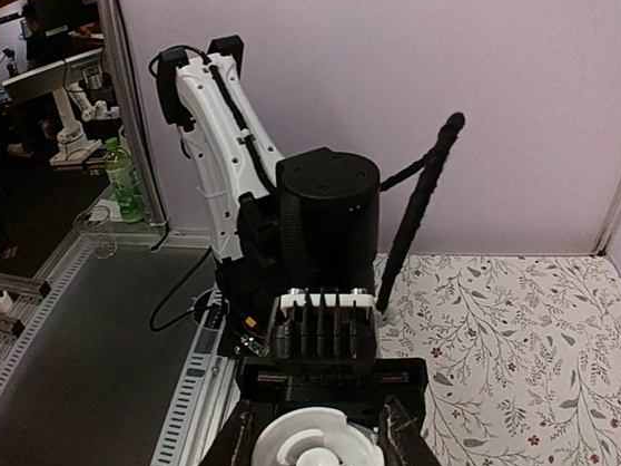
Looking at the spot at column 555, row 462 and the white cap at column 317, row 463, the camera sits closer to the white cap at column 317, row 463.
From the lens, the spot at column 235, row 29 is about 556 mm away.
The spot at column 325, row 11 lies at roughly 529 mm from the camera.
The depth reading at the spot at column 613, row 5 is 427 mm.
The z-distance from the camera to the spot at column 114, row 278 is 706 mm.
